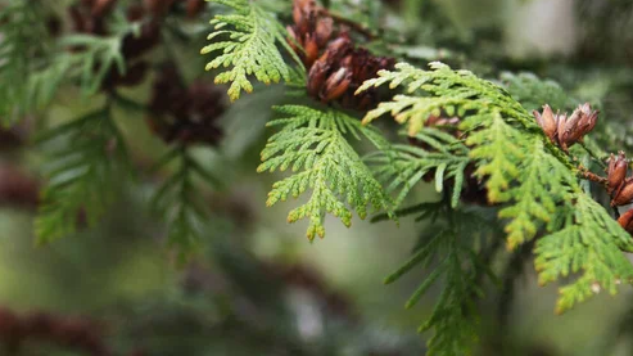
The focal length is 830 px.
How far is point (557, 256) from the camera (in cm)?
19.2
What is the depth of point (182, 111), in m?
0.277
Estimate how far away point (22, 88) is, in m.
0.271
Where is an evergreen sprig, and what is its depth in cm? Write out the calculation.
Location: (520, 176)
Edge pixels: (402, 63), (620, 282)
Size in the image = sqrt((620 - 402)^2 + (282 - 63)^2) = 309 px
Real size ≈ 7.3 cm
Depth = focal length * real size / size in the image = 830 * 7.3 / 309 = 19.6 cm
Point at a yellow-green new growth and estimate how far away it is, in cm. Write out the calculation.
Location: (321, 166)
Edge pixels: (277, 107), (360, 217)
Size in the image = sqrt((360 - 277)^2 + (217 - 107)^2) = 138 px
Real size ≈ 3.5 cm
Depth = focal length * real size / size in the image = 830 * 3.5 / 138 = 21.1 cm
